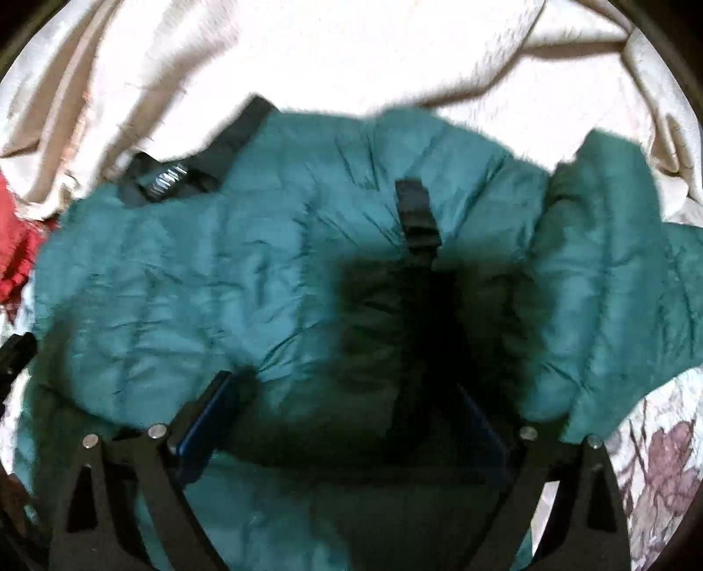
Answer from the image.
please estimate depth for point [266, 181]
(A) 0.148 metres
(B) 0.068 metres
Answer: (A) 0.148 metres
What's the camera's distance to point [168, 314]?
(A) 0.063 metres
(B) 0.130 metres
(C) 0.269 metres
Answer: (B) 0.130 metres
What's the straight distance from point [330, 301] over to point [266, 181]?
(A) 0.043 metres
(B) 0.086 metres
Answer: (B) 0.086 metres
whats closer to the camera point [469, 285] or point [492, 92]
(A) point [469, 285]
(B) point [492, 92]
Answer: (A) point [469, 285]
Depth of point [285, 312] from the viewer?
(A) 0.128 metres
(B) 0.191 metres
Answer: (A) 0.128 metres
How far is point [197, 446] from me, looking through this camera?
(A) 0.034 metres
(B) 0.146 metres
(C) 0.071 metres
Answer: (C) 0.071 metres
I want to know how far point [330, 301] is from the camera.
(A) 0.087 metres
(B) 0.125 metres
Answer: (B) 0.125 metres
